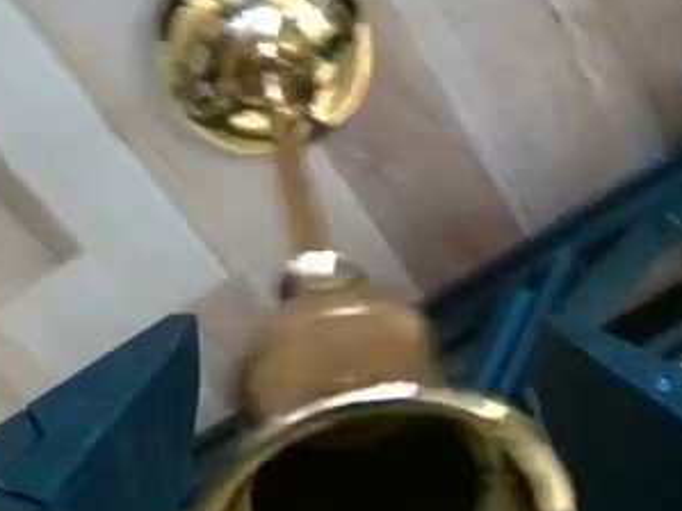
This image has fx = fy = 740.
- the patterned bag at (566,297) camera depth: not in frame
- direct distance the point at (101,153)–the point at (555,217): 16.4 cm
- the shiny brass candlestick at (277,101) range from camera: 22.8 cm
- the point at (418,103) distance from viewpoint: 24.8 cm
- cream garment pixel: not in this picture
